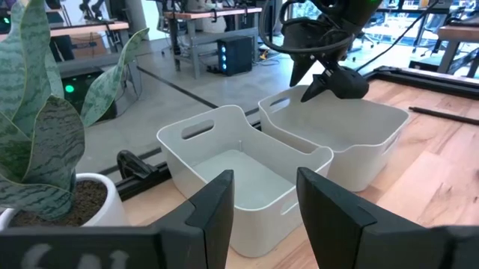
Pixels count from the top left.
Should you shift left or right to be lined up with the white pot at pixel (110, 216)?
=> left
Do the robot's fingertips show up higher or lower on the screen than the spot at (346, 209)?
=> higher
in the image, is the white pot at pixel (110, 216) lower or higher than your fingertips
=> lower
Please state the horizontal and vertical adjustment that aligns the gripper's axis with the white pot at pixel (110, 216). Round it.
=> left by 13 cm, then down by 9 cm
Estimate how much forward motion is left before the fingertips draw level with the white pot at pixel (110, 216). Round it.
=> roughly 8 cm
